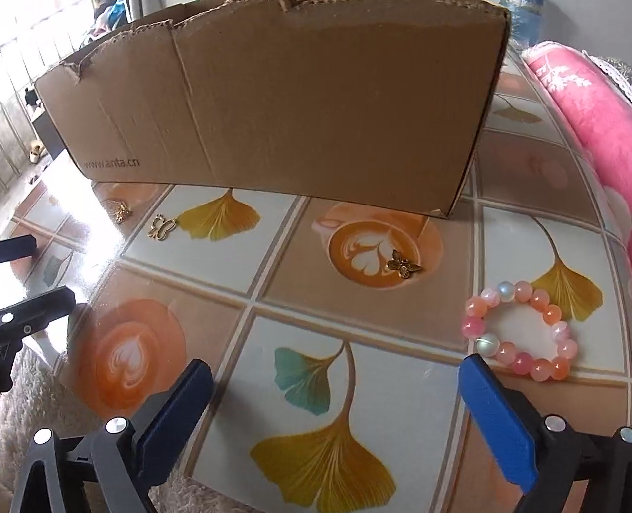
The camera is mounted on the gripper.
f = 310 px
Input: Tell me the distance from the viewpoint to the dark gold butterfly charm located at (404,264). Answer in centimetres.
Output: The dark gold butterfly charm located at (404,264) sits about 13.8 cm away.
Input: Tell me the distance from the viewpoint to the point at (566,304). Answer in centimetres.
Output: The point at (566,304) sits about 11.2 cm away.
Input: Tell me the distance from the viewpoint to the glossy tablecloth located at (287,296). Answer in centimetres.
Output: The glossy tablecloth located at (287,296) sits about 13.4 cm away.
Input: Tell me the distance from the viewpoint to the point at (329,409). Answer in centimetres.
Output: The point at (329,409) sits about 10.3 cm away.
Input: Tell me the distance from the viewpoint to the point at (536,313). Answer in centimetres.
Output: The point at (536,313) sits about 11.3 cm away.
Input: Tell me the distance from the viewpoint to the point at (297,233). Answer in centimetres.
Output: The point at (297,233) sits about 15.5 cm away.
